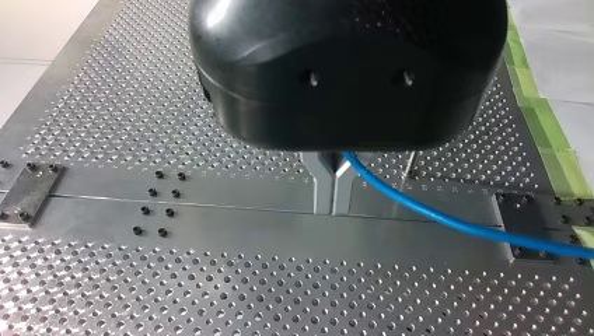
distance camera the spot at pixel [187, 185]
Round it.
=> 57 cm
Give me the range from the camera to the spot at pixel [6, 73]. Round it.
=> 179 cm
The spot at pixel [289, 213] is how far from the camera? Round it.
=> 54 cm
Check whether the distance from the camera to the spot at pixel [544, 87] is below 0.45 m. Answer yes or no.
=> no
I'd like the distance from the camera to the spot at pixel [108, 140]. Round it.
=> 62 cm
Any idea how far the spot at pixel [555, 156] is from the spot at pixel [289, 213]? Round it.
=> 40 cm
